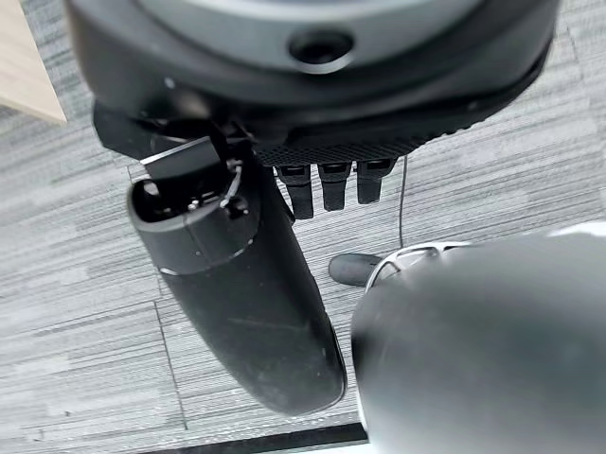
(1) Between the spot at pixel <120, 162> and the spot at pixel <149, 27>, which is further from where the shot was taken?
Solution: The spot at pixel <120, 162>.
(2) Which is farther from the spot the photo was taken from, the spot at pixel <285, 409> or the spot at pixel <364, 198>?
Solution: The spot at pixel <364, 198>.
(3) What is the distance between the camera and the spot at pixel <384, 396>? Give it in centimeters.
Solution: About 8.5cm.
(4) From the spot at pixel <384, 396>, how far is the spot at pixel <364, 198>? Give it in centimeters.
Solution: About 10.0cm.
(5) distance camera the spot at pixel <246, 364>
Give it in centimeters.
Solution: About 7.6cm.
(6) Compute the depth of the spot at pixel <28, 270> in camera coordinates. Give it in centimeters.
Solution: About 71.4cm.
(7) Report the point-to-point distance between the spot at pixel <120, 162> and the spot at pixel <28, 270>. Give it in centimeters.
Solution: About 37.8cm.
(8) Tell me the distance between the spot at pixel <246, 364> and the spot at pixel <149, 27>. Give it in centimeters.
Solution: About 7.3cm.
